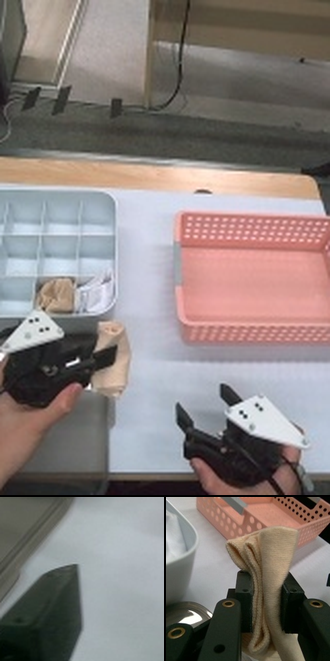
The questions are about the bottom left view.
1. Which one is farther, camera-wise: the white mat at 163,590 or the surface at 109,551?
The surface at 109,551 is more distant.
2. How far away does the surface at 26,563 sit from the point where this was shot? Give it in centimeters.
Maybe 21.7 cm.
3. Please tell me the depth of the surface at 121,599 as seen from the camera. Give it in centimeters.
17.4 cm or so.
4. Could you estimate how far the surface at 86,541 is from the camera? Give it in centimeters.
21.5 cm.
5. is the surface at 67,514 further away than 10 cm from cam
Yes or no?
yes
